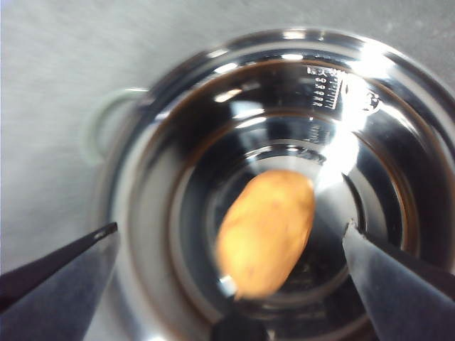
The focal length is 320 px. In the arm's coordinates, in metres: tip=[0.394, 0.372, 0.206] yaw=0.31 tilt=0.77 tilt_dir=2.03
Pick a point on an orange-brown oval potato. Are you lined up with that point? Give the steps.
Orange-brown oval potato: at (266, 229)
Spot straight below the gripper: (249, 256)
Offset right in the picture ≈ 0.012 m
Offset up in the picture ≈ 0.016 m
Picture right, in the arm's axes = (cos(yaw), sin(yaw)) = (cos(0.31), sin(0.31)) = (0.952, 0.305)
Picture up, in the arm's axes = (-sin(yaw), cos(yaw)) = (-0.305, 0.952)
Move = offset right · picture right + offset up · picture up = 0.012 · (0.952, 0.305) + 0.016 · (-0.305, 0.952) = (0.007, 0.019) m
Target = tip + move = (0.394, 0.372) + (0.007, 0.019) = (0.401, 0.391) m
Length of the move = √(0.007² + 0.019²) = 0.02025 m
Lined up (within 0.02 m)? 0.02025 ≥ 0.02, so no
